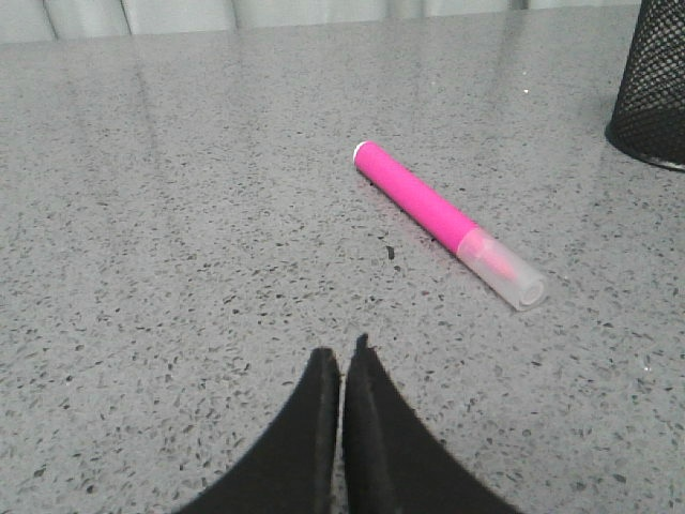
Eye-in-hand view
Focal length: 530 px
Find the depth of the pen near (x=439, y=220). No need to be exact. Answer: About 0.22 meters.
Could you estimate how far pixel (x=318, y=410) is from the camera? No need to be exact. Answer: Maybe 0.09 meters.
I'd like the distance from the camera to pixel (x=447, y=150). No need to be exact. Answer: Maybe 0.30 meters.
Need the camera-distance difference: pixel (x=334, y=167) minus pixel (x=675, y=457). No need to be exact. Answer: Close to 0.15 meters.
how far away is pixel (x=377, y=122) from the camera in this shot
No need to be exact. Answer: It's 0.34 meters away.
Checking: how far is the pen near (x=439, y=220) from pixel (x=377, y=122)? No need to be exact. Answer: Approximately 0.14 meters.
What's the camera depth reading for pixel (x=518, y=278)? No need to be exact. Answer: I'd say 0.19 meters.
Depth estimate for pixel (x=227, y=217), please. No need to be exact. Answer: Roughly 0.25 meters from the viewpoint.
